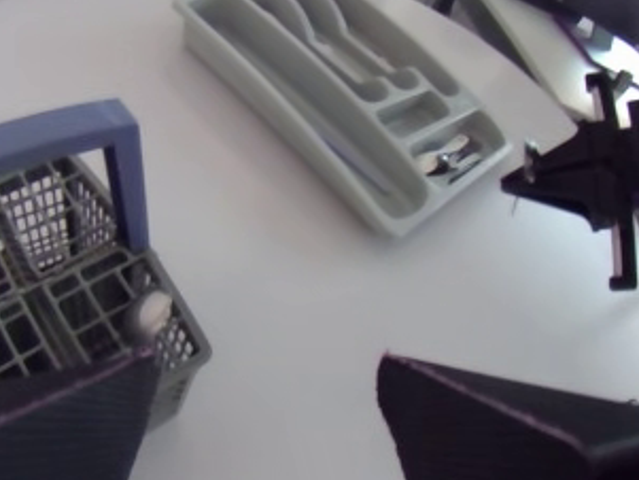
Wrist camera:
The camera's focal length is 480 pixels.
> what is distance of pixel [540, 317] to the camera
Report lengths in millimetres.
470 millimetres
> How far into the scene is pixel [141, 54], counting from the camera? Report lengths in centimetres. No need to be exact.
49 centimetres
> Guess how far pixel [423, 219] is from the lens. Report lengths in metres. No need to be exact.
0.45 metres
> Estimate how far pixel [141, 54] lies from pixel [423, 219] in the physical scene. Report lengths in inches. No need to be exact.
14 inches
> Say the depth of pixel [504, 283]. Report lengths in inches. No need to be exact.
19 inches
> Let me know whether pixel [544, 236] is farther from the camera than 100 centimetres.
no
